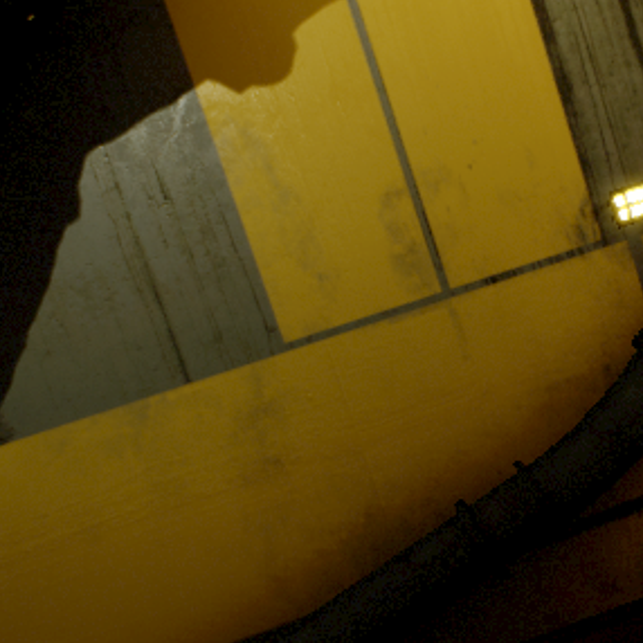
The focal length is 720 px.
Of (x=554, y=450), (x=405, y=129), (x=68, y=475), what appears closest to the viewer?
(x=554, y=450)

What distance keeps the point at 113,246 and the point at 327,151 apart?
2.83 ft

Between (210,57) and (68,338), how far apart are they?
3.82 ft

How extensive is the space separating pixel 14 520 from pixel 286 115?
1.83 meters

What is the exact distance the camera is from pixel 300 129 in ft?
9.13

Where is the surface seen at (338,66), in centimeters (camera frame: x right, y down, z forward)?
(8, -96, 276)

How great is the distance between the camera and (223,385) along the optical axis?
2871 millimetres

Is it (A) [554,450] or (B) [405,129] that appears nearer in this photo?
(A) [554,450]

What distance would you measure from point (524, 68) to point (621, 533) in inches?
74.8

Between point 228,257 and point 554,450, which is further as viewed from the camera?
point 228,257

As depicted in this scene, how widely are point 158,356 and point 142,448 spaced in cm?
36

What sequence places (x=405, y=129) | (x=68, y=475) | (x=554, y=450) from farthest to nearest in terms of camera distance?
(x=68, y=475)
(x=405, y=129)
(x=554, y=450)

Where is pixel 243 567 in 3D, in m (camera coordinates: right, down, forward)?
(-0.28, 0.96, 2.91)

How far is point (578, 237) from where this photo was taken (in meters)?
2.70

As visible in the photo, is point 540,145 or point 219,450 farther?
point 219,450

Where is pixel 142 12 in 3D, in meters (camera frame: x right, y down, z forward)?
(-0.62, -1.13, 2.81)

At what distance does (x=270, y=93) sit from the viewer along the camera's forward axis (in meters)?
2.79

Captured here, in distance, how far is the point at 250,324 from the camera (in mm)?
2848

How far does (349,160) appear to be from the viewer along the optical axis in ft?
9.09

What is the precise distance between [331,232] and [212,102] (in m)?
0.64

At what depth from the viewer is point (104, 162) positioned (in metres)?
2.86

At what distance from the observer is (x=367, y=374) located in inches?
111

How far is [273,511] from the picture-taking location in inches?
113
